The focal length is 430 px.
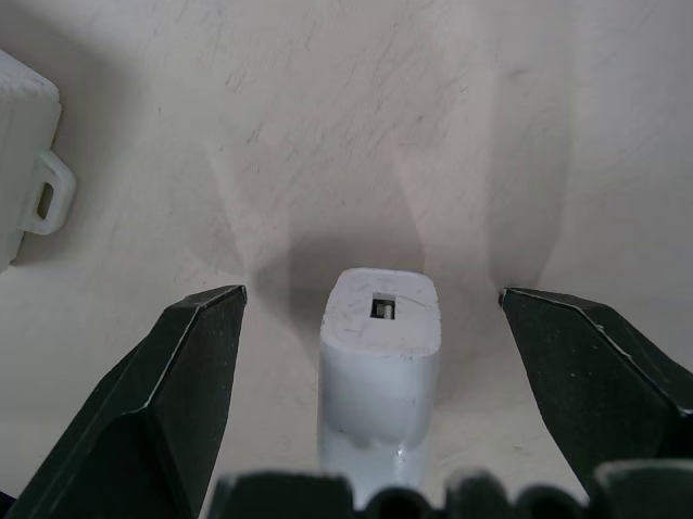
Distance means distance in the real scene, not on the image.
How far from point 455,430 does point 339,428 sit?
47 mm

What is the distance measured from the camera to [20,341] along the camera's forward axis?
0.406 ft

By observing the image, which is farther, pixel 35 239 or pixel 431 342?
pixel 35 239

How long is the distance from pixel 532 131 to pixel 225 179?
2.70 inches

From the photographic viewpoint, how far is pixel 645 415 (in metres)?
0.062

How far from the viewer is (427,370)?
0.077 meters

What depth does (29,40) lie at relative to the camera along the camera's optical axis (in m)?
0.088

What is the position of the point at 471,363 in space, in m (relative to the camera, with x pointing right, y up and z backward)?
(0.032, -0.026, -0.109)

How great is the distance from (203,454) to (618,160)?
100mm

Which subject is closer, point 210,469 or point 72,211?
point 210,469

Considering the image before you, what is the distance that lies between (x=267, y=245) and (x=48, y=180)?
53 millimetres

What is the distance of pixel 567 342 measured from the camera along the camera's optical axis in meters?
0.077

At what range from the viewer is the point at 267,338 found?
11.5 cm

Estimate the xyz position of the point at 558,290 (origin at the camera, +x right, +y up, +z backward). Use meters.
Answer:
(0.050, -0.007, -0.102)

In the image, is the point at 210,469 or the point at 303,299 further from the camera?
the point at 303,299

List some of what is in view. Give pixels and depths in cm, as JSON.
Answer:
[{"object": "white charger", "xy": [381, 353], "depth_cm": 7.4}]

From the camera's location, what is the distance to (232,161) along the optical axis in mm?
98

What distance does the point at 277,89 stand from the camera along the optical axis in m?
0.092
